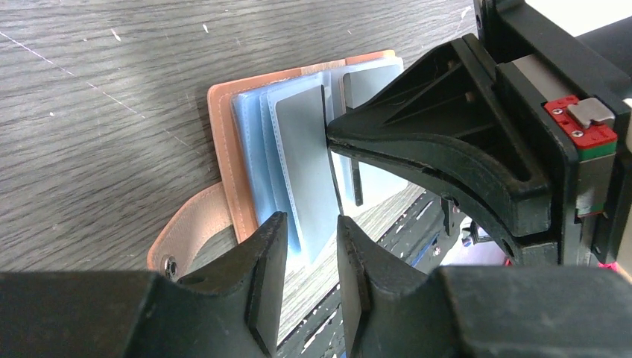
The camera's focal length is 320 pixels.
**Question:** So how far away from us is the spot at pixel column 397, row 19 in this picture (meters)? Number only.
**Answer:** 0.238

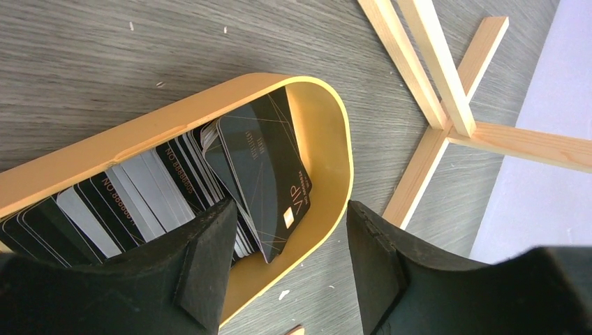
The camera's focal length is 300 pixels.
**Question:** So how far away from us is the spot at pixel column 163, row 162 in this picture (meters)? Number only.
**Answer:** 0.138

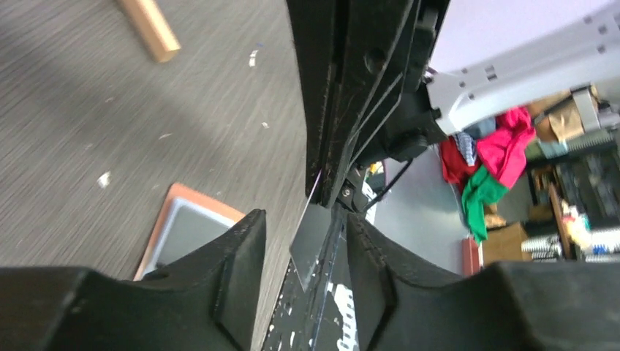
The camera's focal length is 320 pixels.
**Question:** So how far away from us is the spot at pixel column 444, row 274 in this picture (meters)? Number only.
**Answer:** 0.065

